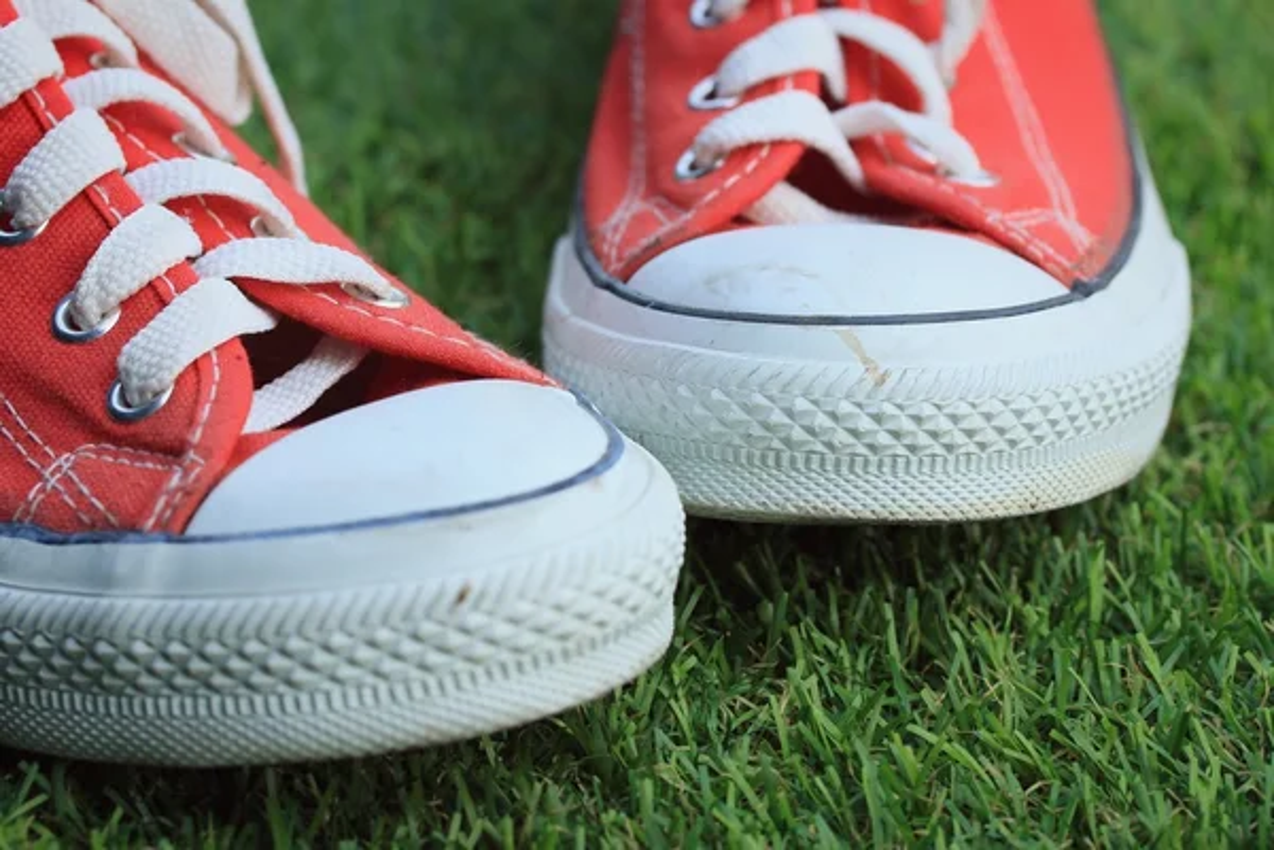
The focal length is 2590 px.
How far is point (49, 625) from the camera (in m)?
0.349
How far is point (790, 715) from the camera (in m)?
0.386
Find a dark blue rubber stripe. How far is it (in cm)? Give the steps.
Location: (882, 319)
Edge pixels: (597, 285), (1128, 256)
Size in pixels = √((1128 − 597)² + (285 − 256)²) = 532 px
Actual size ≈ 8.8 cm
Distance from the camera = focal length × actual size ÷ size in pixels = 2590 × 8.8 ÷ 532 = 42.8 cm
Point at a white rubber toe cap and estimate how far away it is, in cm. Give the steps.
Location: (839, 275)
Edge pixels: (635, 275), (1064, 287)
Size in pixels = √((1064 − 635)² + (287 − 275)²) = 429 px
Actual size ≈ 6.7 cm
Distance from the camera = focal length × actual size ÷ size in pixels = 2590 × 6.7 ÷ 429 = 40.4 cm
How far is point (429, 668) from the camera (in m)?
0.343
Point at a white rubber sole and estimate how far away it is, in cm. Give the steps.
Location: (888, 400)
Edge pixels: (563, 381), (1168, 394)
Size in pixels = √((1168 − 563)² + (394 − 381)²) = 605 px
Actual size ≈ 9.3 cm
Distance from the camera = focal length × actual size ÷ size in pixels = 2590 × 9.3 ÷ 605 = 39.8 cm
